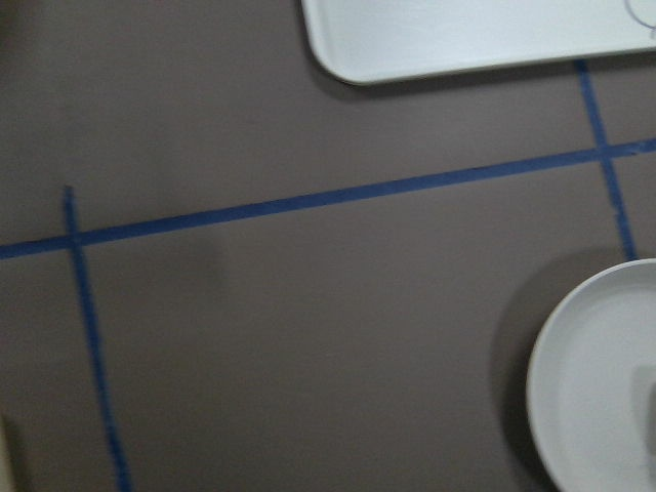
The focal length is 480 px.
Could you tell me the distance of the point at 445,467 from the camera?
339mm

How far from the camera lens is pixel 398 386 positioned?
1.127 feet

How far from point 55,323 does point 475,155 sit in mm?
330

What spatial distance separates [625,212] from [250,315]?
290mm

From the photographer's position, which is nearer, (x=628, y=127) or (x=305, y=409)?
(x=305, y=409)

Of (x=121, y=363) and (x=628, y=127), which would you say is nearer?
(x=121, y=363)

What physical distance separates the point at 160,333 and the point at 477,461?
0.244 meters

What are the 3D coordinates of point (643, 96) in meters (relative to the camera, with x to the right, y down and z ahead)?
(0.243, -0.117, 0.366)

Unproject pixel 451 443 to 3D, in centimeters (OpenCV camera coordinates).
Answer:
(8.8, 13.9, 34.1)

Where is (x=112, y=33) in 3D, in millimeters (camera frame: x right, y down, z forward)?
(-163, -163, 359)

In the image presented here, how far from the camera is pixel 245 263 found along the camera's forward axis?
348mm

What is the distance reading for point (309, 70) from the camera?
1.186 feet

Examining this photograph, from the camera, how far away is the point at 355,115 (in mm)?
360

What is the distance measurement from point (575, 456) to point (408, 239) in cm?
19.7

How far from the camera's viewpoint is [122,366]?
0.338 meters

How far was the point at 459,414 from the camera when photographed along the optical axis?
34.3cm

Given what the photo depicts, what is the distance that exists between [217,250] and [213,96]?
116 millimetres

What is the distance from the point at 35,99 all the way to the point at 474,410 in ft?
1.291

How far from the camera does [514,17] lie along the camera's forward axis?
36.7 centimetres

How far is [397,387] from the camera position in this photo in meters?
0.343
